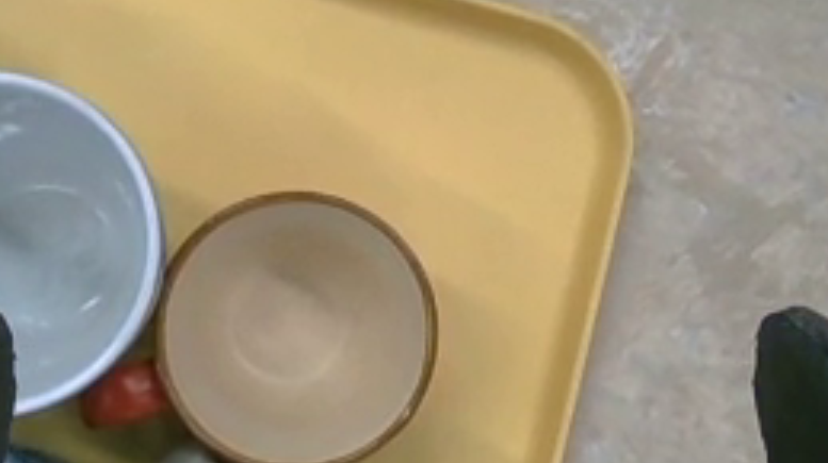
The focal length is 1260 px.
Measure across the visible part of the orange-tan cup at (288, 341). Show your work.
True size ≈ 6.4 cm
Endpoints: (218, 451), (371, 215)
Size in the image = sqrt((371 - 218)^2 + (451 - 215)^2) = 281 px
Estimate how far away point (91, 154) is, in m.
0.263
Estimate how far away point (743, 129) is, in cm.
36.4
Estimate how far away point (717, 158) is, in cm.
36.2
